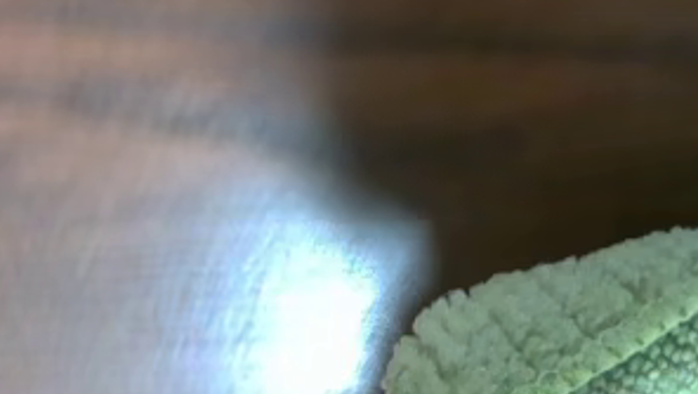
Query: what is distance of the spot at pixel (149, 185) to the camera
Result: 135 mm
Query: camera to the spot at pixel (203, 286) distance pls
Result: 139 mm
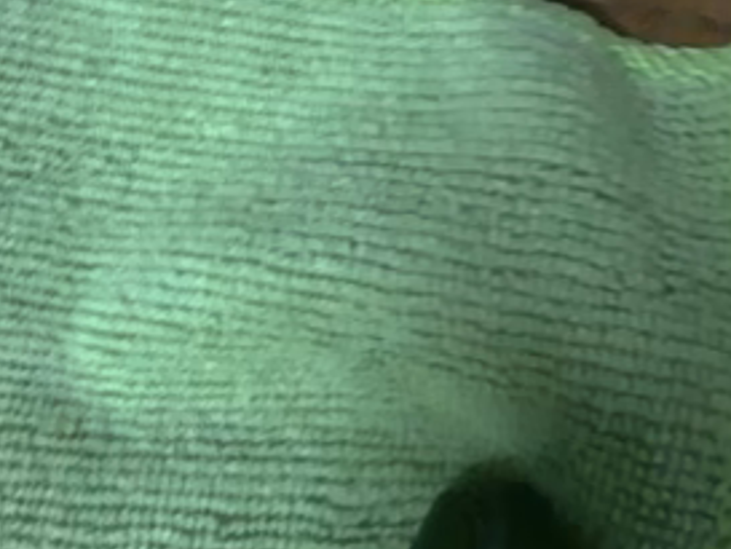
Query: what is distance of the spot at pixel (400, 28) to the camera
Result: 104 mm
Query: camera to the spot at pixel (301, 202) distance pls
Result: 104 mm
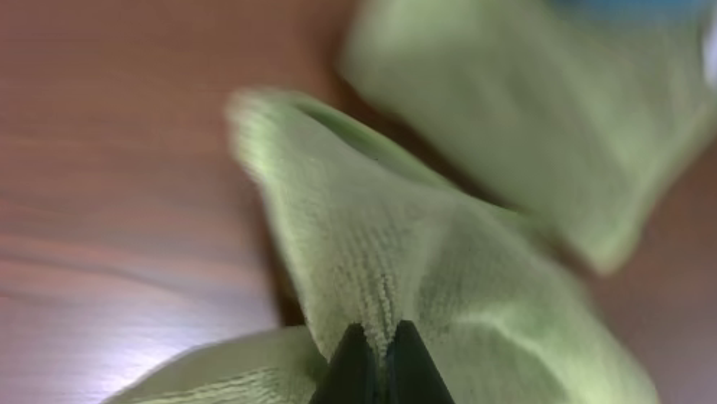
Query: what is distance of the spot at pixel (202, 25) to the camera
Result: 241 mm
Query: camera to the spot at pixel (584, 137) distance pls
Result: 237 mm
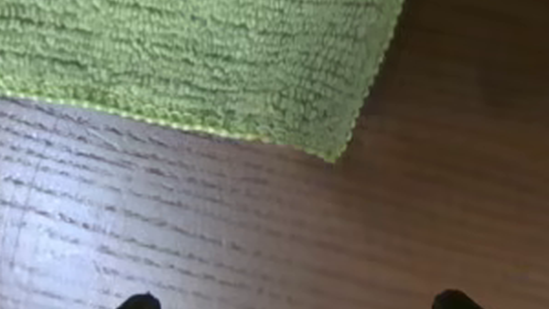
Query: what is distance of the spot at pixel (257, 139) to the camera
Result: 135 mm
Query: camera to the spot at pixel (107, 138) distance pls
Result: 138 mm
